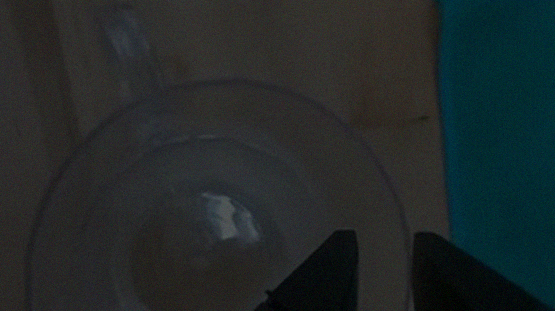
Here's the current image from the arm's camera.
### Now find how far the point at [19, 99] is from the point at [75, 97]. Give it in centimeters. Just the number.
1.6

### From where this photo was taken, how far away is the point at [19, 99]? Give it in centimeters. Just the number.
18.0

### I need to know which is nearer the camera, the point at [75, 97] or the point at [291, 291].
point at [291, 291]

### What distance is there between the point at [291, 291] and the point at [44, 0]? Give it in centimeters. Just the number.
14.7

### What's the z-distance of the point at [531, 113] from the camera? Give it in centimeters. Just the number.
21.3

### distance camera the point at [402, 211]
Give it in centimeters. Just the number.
20.1

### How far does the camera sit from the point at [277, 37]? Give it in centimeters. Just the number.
20.1

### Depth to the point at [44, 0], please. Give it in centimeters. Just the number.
18.6

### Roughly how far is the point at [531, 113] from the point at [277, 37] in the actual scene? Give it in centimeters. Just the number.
10.4

